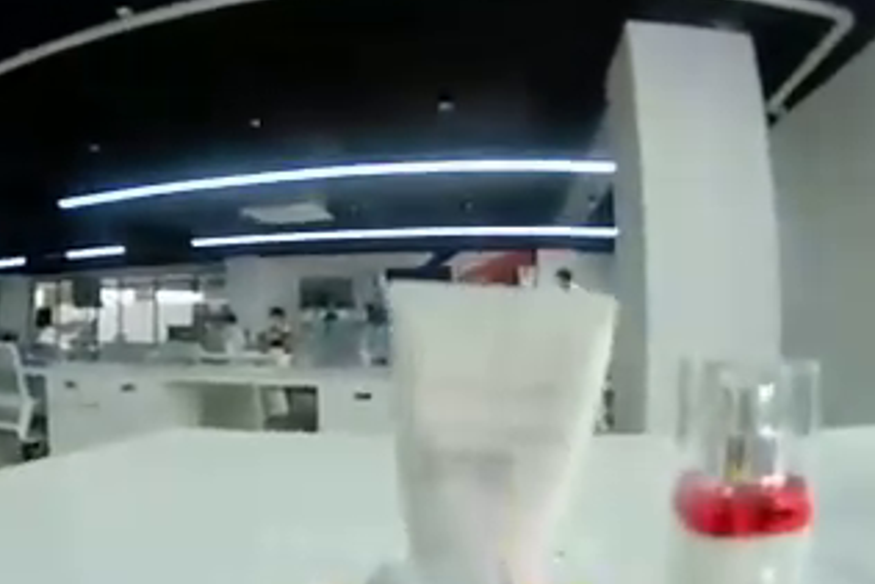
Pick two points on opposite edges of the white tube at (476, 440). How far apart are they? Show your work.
True span: about 5.0 cm
Opposite edges: (397, 440), (588, 440)
Span in the image = 588 - 397 = 191 px
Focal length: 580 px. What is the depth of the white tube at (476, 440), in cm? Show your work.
Distance from the camera = focal length * true span / span in the image = 580 * 5.0 / 191 = 15.2 cm
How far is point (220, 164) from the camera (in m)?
4.565
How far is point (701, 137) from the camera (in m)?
2.484
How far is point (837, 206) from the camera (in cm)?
266.1
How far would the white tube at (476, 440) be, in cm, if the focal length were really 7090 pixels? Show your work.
Distance from the camera = focal length * true span / span in the image = 7090 * 5.0 / 191 = 185.6 cm
